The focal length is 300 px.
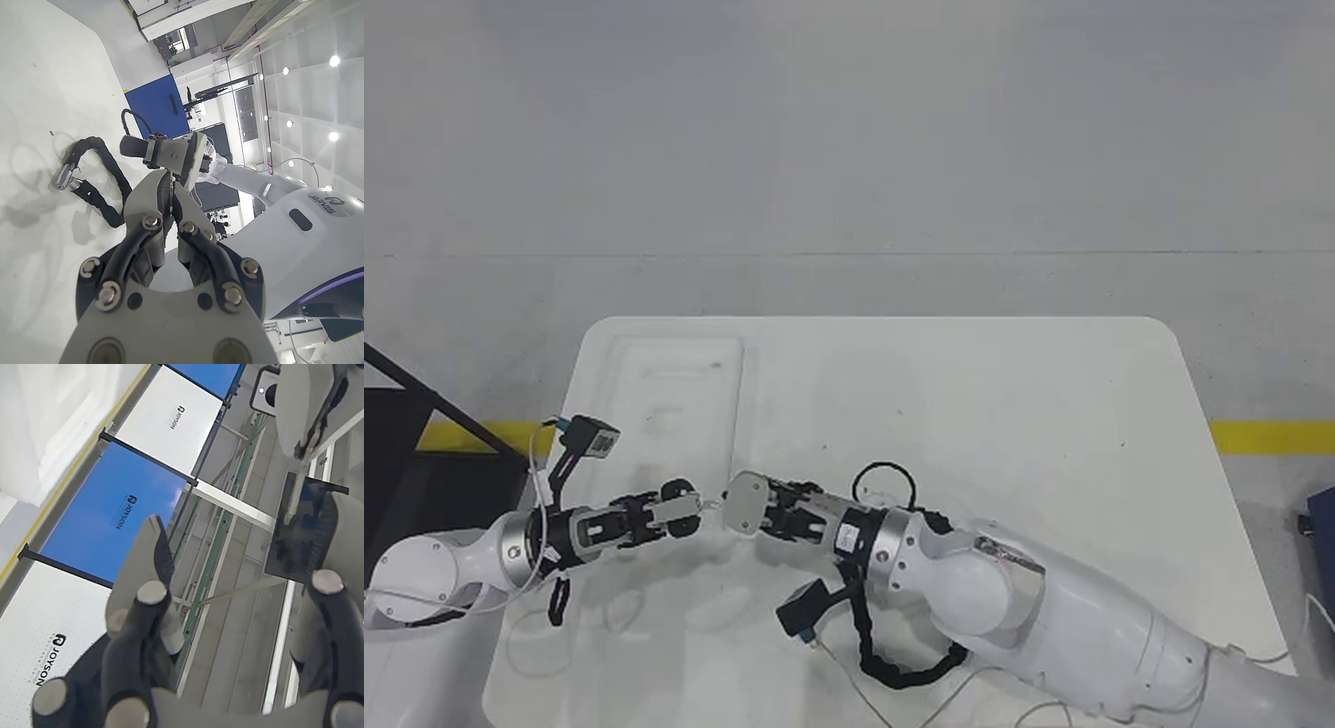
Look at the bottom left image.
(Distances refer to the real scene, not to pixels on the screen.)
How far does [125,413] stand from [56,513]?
50.41 inches

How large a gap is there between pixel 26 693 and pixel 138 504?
5.865 ft

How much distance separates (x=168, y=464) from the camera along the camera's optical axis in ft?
10.96

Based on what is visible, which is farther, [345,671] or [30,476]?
[30,476]

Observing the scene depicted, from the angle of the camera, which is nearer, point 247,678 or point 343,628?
point 343,628

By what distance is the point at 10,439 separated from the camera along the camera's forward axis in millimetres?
269

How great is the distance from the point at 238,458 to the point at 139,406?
2.27 m

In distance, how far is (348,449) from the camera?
5.13 meters

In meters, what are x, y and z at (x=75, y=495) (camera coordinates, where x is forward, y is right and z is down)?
(3.073, -1.013, -0.480)

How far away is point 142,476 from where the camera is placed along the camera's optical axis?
10.709 ft

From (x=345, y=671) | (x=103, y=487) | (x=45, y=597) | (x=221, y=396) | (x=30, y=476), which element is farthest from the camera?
(x=221, y=396)

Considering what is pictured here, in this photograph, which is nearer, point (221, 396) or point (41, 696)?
point (41, 696)

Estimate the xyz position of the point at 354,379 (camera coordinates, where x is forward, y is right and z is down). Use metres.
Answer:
(0.115, 0.075, -0.075)

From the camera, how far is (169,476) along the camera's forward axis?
131.53 inches

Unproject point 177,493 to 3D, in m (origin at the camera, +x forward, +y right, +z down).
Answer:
(3.319, -0.073, -0.562)

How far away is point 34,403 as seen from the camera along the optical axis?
277 millimetres

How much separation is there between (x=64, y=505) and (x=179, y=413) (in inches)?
63.35

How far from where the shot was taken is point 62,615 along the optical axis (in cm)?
279.5

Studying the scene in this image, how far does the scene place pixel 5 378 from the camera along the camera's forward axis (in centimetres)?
20.5

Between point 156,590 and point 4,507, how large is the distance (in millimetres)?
404

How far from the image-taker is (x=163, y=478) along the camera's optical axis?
3314mm

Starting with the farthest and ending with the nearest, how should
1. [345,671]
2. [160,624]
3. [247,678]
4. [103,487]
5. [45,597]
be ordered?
[247,678] > [103,487] > [45,597] > [160,624] > [345,671]

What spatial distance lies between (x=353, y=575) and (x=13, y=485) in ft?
1.21
